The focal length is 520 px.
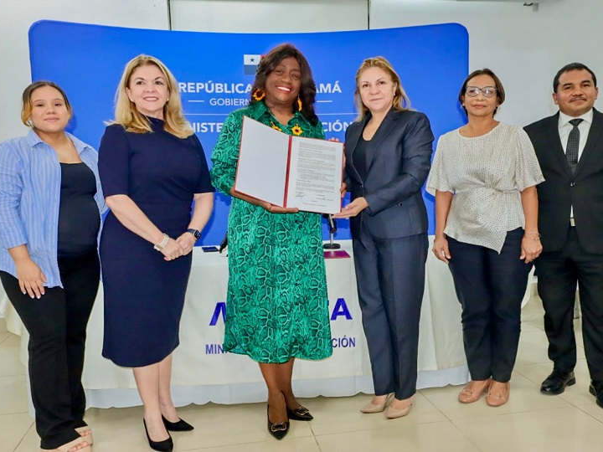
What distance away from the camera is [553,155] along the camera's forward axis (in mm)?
2547

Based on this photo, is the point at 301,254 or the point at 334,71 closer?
the point at 301,254

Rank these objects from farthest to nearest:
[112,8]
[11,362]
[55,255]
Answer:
[112,8] > [11,362] > [55,255]

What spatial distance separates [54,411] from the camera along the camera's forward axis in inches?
84.9

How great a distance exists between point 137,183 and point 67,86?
199 centimetres

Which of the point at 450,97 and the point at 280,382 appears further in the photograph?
the point at 450,97

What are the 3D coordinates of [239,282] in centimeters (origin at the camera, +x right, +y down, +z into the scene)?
(-27, 24, 225)

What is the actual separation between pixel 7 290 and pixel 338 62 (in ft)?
8.95

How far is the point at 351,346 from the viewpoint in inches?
107

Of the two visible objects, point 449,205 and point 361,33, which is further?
point 361,33

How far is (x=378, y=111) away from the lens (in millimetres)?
2416

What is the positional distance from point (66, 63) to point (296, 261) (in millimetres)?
2417

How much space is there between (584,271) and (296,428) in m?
1.61

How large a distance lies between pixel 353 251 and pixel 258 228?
637 millimetres

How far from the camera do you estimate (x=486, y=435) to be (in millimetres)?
2317

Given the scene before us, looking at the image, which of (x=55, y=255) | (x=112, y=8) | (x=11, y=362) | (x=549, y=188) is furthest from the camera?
(x=112, y=8)

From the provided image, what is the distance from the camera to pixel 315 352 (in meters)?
2.31

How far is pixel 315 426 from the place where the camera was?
2.48 meters

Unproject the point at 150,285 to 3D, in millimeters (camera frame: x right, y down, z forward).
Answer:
(-605, 240, 2108)

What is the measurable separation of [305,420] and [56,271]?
4.37ft

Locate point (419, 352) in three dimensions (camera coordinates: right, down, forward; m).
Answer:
(0.63, 0.68, 2.77)

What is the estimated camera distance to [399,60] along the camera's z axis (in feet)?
12.8

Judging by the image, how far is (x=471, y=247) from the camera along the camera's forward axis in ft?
8.29
